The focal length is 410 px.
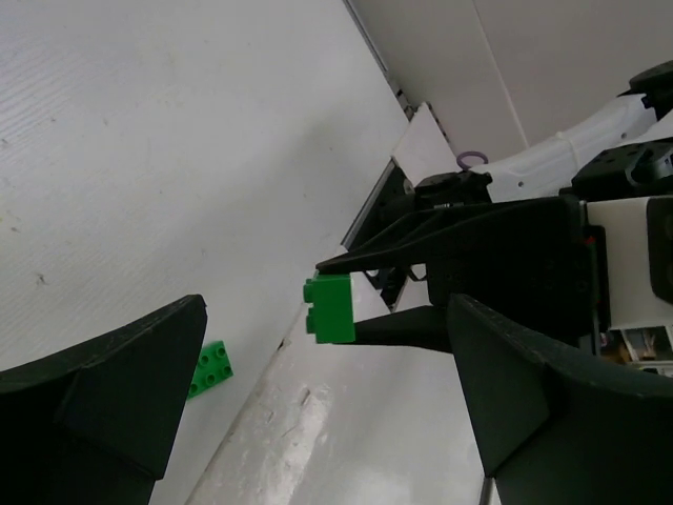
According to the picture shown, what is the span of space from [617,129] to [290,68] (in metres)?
0.369

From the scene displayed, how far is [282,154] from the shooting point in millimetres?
448

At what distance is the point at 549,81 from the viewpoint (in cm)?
65.4

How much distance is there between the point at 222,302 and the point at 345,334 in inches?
7.51

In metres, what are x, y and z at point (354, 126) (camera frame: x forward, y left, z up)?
(0.564, -0.021, 0.181)

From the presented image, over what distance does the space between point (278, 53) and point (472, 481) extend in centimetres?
66.4

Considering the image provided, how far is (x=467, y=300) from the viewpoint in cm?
13.3

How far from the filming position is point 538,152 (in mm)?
455

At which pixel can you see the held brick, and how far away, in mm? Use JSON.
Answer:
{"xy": [333, 307], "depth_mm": 197}

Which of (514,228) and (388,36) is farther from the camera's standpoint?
(388,36)

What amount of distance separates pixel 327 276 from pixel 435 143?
1.986 feet

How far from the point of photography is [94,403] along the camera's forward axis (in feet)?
0.281

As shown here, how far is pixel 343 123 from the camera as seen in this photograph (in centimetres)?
54.6

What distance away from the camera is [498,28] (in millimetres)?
629

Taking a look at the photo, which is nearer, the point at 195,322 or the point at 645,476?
the point at 645,476

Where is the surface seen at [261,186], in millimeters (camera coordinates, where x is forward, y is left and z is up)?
(416, 79, 72)

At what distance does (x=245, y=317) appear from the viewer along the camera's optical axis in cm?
37.3

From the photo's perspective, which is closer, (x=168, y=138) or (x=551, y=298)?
(x=551, y=298)
